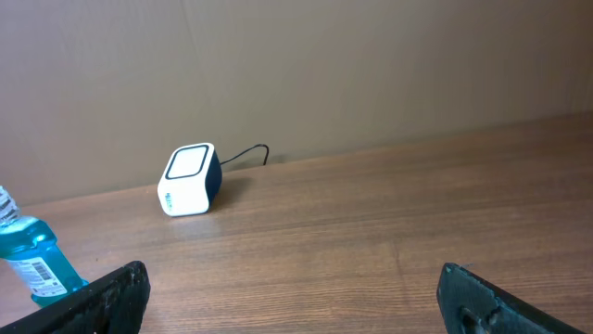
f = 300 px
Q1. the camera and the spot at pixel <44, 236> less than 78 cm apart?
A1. yes

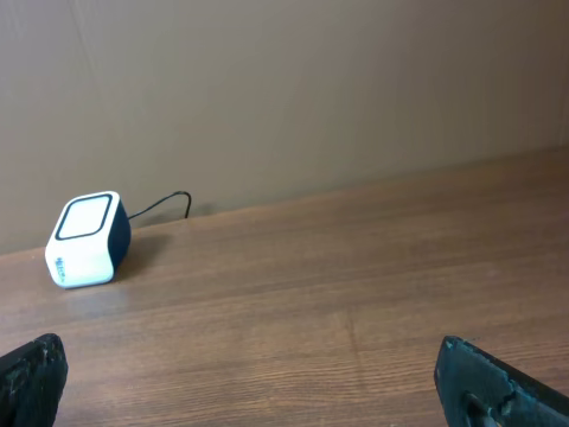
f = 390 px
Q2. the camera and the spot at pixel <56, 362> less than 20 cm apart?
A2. yes

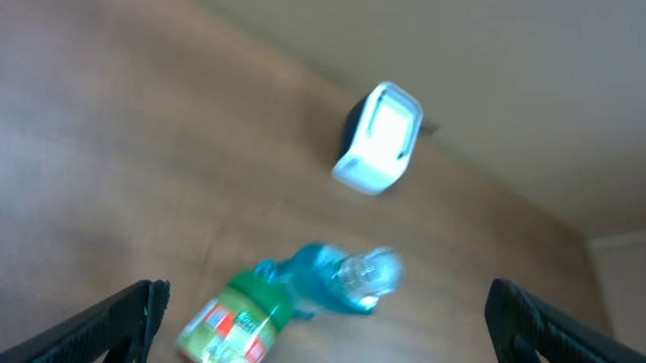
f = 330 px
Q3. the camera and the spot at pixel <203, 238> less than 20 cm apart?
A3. no

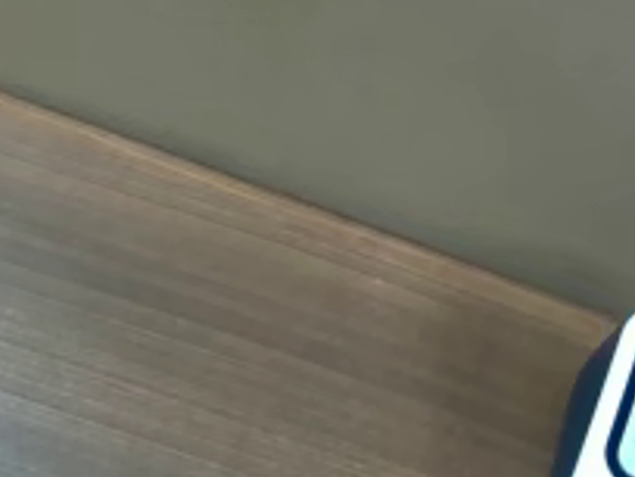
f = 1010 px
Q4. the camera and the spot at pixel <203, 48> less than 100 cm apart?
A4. yes

